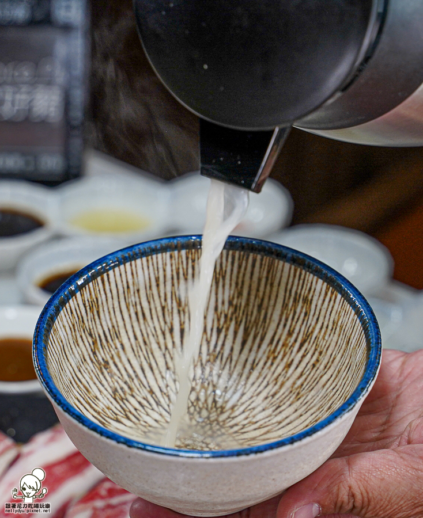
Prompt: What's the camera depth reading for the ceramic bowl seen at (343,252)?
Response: It's about 0.506m away.

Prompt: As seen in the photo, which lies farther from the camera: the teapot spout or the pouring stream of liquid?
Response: The pouring stream of liquid lies farther out.

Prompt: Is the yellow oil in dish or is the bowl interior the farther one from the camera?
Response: My answer is the yellow oil in dish.

